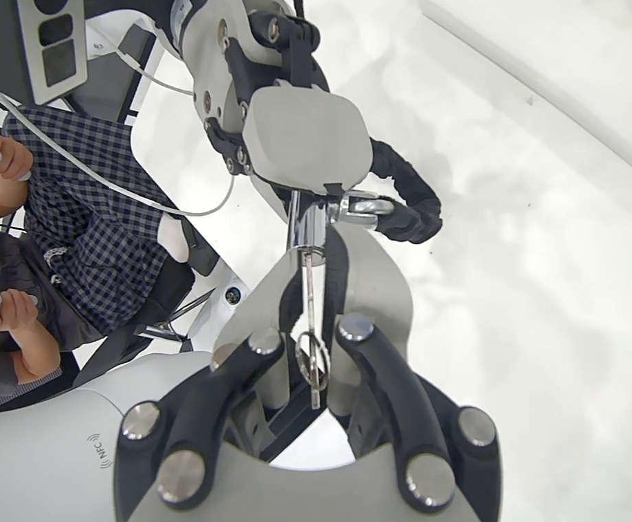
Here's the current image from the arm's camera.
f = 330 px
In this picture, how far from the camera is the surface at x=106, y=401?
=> 15.1 inches
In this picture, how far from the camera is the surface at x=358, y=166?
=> 5.6 inches
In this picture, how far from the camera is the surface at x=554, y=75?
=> 11.2 inches
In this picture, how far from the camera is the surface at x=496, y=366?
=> 14.9 inches
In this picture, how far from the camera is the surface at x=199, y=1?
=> 6.4 inches
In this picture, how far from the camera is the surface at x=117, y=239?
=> 28.4 inches
